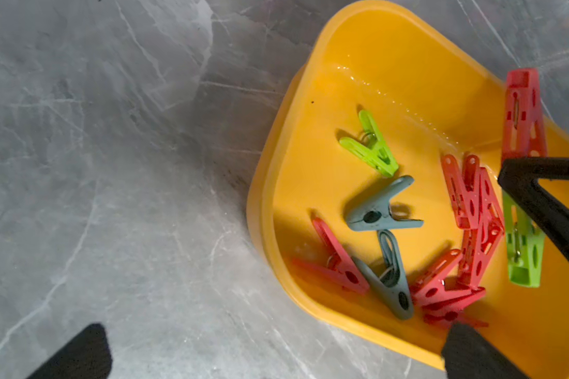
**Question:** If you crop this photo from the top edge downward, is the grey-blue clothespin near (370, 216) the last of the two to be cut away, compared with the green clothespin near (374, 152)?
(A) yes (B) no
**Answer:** A

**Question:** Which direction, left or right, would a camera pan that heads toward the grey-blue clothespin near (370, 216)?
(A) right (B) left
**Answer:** A

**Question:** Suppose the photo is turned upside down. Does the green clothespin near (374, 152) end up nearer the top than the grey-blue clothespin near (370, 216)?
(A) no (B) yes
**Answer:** A

